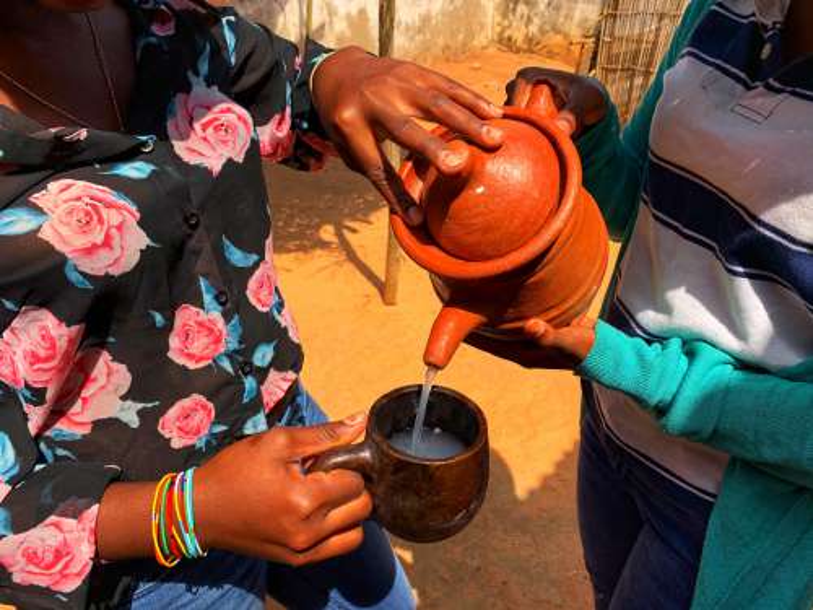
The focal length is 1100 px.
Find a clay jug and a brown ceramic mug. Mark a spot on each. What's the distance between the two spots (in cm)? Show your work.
Clay jug: pixel (504, 231), depth ≈ 80.6 cm
Brown ceramic mug: pixel (420, 477), depth ≈ 83.8 cm
Gap in the image plane ≈ 19.6 cm
Depth gap = 83.8 − 80.6 = 3.2 cm
Distance = √(gap in the image plane² + depth gap²) = √(19.6² + 3.2²) = 19.9 cm
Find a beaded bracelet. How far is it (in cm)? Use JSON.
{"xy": [174, 519], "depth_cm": 80.6}
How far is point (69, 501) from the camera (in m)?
0.80
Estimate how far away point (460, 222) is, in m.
0.81
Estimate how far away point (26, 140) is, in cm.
76.2
